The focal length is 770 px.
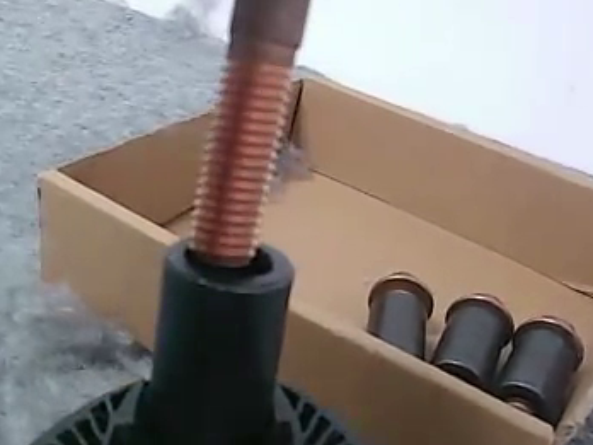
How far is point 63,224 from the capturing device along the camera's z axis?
21.6cm

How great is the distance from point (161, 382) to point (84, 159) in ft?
0.45

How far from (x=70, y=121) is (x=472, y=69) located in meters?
0.22

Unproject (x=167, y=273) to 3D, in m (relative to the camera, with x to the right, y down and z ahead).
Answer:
(-0.017, 0.007, 0.103)

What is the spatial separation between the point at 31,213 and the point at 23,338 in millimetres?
75

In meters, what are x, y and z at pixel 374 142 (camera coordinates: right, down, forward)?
(0.032, -0.033, 0.320)

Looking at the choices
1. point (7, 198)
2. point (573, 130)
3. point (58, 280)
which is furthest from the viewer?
point (573, 130)

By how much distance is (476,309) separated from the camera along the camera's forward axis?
237 millimetres

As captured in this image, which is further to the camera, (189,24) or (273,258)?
(189,24)

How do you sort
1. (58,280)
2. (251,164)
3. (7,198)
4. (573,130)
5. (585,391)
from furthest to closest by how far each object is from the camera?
(573,130), (7,198), (58,280), (585,391), (251,164)

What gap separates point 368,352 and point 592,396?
2.03 inches

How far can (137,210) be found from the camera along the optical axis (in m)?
0.26

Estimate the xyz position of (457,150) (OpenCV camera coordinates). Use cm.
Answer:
(6.2, -2.8, 30.3)

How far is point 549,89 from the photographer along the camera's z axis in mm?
420

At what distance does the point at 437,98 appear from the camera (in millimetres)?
453

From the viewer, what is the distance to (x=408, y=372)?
0.553ft

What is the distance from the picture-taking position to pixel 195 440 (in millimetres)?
107

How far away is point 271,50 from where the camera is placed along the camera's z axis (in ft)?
0.31

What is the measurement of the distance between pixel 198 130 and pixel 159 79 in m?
0.17

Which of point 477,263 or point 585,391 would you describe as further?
point 477,263

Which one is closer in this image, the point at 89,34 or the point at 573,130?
the point at 573,130

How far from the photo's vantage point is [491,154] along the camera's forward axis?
11.70 inches

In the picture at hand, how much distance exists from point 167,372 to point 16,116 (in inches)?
10.96
